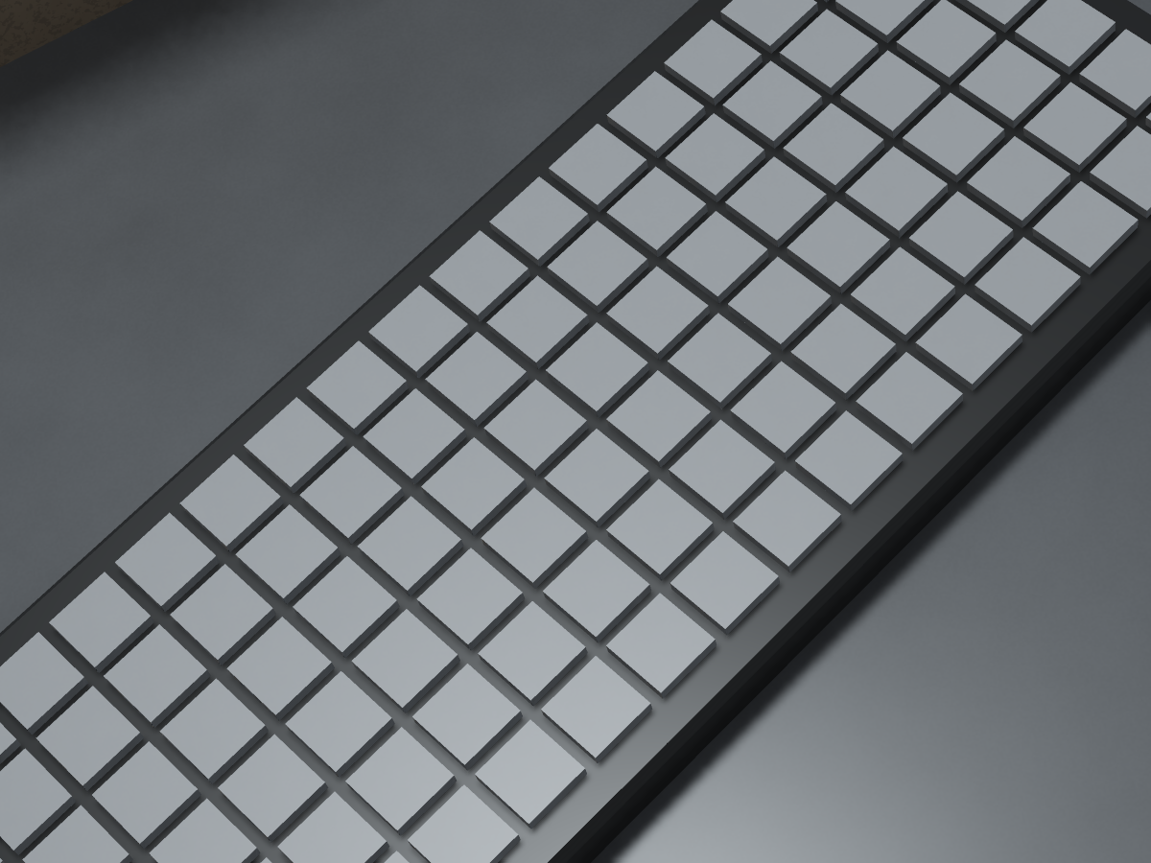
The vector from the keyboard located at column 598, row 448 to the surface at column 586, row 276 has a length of forty-four millimetres.
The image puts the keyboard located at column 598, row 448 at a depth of five hundred eighty-six millimetres.
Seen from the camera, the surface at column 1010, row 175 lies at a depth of six hundred three millimetres.
